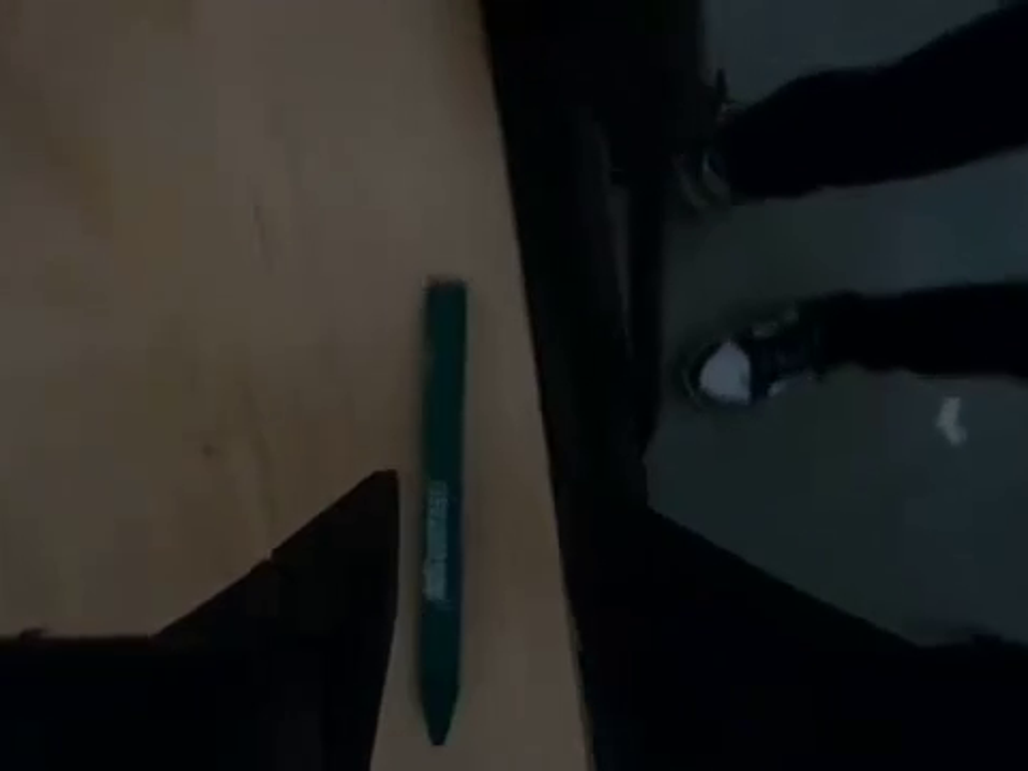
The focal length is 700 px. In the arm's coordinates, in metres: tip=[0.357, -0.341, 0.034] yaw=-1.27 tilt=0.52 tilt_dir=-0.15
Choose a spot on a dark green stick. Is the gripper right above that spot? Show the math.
Dark green stick: pixel (444, 420)
Going straight down, the gripper lands at: (436, 504)
Offset right in the picture ≈ 0.001 m
Offset up in the picture ≈ 0.016 m
Picture right, in the arm's axes = (cos(yaw), sin(yaw)) = (cos(-1.27), sin(-1.27)) = (0.296, -0.955)
Picture up, in the arm's axes = (-sin(yaw), cos(yaw)) = (0.955, 0.296)
Move = offset right × picture right + offset up × picture up = 0.001 × (0.296, -0.955) + 0.016 × (0.955, 0.296) = (0.016, 0.004) m
New position = tip + move = (0.357, -0.341) + (0.016, 0.004) = (0.373, -0.337) m
Distance to move = √(0.016² + 0.004²) = 0.016 m
Lined up (within 0.02 m)? 0.016 < 0.02, so yes
